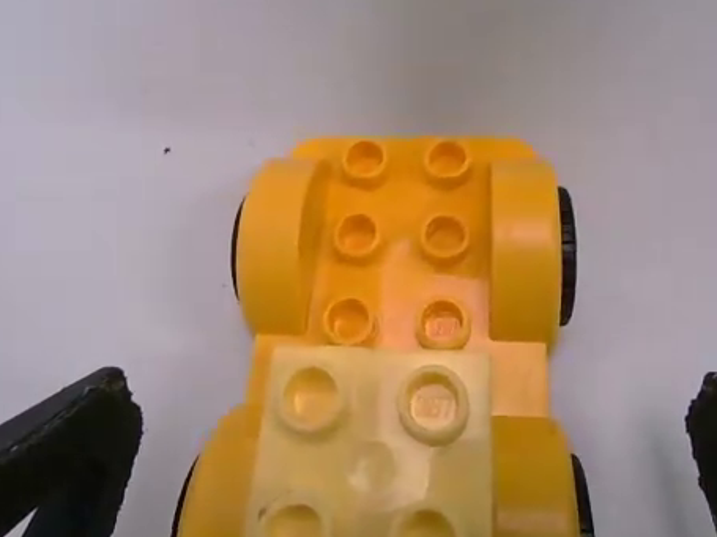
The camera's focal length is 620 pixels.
**whats the distance to the pale yellow block located at [371, 451] from the gripper fingers
I need it in mm. No need to be exact.**
16 mm.

